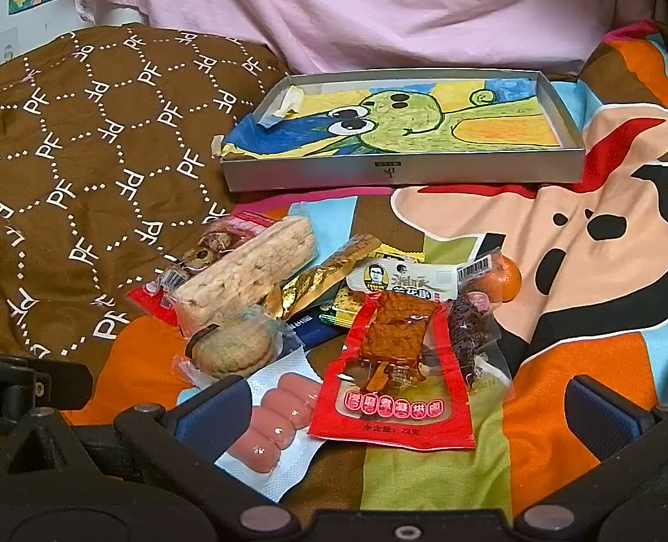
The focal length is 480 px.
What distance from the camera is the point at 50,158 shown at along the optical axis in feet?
1.41

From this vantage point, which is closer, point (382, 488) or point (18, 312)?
point (382, 488)

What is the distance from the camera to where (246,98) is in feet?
1.86

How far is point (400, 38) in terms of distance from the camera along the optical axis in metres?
0.61

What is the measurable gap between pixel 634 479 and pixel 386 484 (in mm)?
165

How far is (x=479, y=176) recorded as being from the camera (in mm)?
412

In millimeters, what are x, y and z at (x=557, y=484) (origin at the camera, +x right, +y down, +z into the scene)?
(98, 98, 187)

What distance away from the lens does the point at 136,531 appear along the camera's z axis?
2.04 inches

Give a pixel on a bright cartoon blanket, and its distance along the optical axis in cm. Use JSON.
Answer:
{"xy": [630, 270], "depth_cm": 27.6}

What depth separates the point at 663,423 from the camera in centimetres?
7.1

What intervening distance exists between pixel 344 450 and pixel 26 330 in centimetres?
25.8

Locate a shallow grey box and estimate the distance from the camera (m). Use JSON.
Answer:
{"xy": [403, 173], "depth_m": 0.423}

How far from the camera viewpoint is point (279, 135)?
1.797ft

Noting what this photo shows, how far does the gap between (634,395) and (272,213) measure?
1.096ft

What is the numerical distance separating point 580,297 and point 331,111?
0.41 metres

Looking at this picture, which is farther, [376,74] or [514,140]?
[376,74]

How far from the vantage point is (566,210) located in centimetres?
38.5

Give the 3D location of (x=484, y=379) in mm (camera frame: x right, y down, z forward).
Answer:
(81, 60, 249)

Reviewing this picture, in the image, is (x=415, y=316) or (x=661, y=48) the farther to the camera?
(x=661, y=48)

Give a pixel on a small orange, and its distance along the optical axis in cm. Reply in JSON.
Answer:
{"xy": [503, 278], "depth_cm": 33.2}
